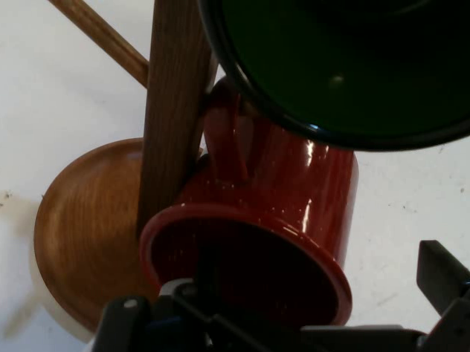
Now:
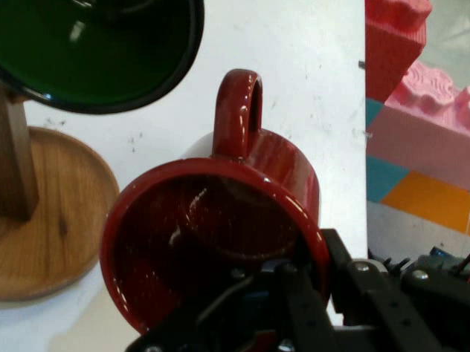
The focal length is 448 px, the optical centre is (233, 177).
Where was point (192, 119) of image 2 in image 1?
hidden
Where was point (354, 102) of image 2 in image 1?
out of view
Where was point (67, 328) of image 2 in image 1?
out of view
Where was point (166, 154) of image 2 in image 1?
hidden
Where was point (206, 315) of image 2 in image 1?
moved
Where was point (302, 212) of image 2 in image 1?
moved
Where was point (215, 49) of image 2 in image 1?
hidden
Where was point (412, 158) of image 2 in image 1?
out of view
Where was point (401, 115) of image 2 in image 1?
out of view
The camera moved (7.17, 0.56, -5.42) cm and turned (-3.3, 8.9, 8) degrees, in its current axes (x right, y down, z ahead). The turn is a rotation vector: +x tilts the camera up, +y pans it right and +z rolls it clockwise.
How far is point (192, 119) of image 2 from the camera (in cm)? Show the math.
Match in image 1: hidden, so can't triangulate
Depth ≈ 45.0 cm
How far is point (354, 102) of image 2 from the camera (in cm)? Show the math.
Match in image 1: out of view, so can't triangulate
Depth ≈ 52.5 cm
